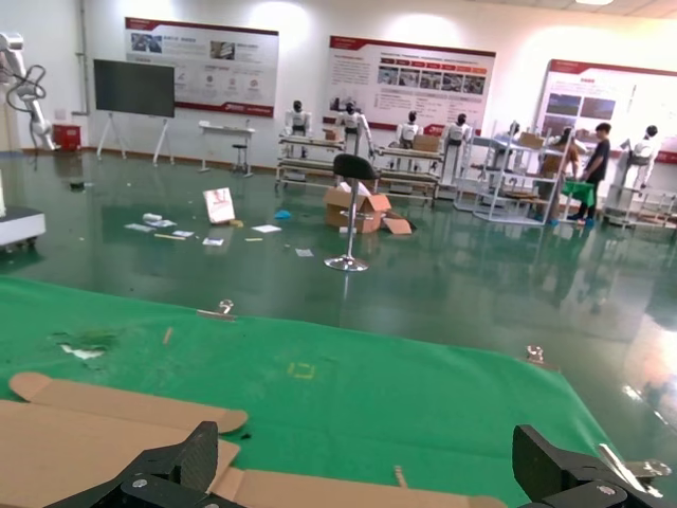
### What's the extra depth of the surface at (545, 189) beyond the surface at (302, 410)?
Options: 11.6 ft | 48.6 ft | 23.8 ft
11.6 ft

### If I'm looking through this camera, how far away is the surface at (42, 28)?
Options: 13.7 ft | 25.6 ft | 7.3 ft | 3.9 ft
13.7 ft

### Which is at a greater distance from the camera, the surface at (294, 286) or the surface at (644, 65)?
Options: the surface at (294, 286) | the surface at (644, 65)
the surface at (644, 65)

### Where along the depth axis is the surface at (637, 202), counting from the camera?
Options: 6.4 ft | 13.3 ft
13.3 ft

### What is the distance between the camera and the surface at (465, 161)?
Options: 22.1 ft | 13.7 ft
13.7 ft

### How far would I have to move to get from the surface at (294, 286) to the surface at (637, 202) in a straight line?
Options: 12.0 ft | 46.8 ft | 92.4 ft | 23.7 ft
12.0 ft

